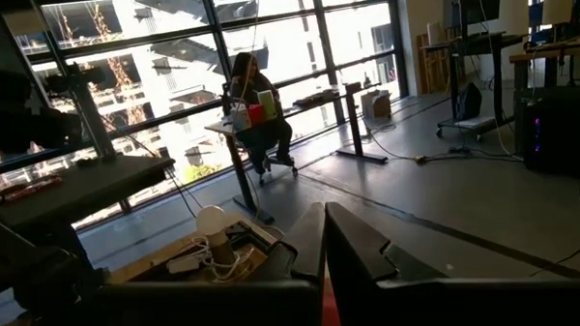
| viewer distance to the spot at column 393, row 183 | 273 cm |
